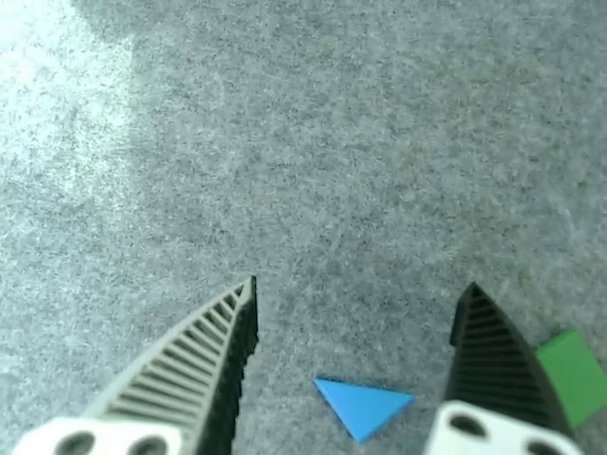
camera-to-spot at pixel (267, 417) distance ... 187 mm
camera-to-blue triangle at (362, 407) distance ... 181 mm
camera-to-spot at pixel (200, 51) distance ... 195 mm
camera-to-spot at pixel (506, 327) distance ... 103 mm
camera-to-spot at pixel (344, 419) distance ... 180 mm
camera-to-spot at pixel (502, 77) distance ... 199 mm
